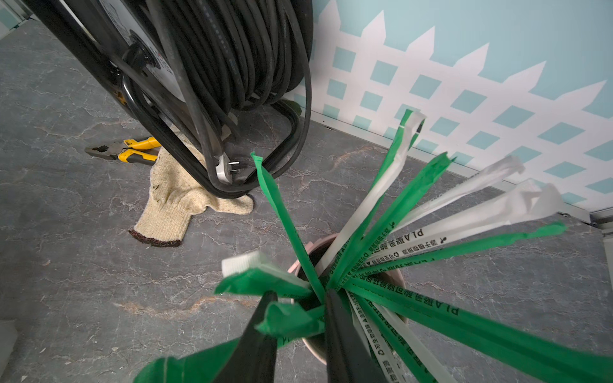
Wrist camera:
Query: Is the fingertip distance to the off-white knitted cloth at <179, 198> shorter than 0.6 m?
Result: yes
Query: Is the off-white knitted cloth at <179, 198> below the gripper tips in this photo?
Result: no
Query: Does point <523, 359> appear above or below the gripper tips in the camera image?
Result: below
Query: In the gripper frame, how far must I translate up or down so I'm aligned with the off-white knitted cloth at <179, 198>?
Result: down 0.085 m
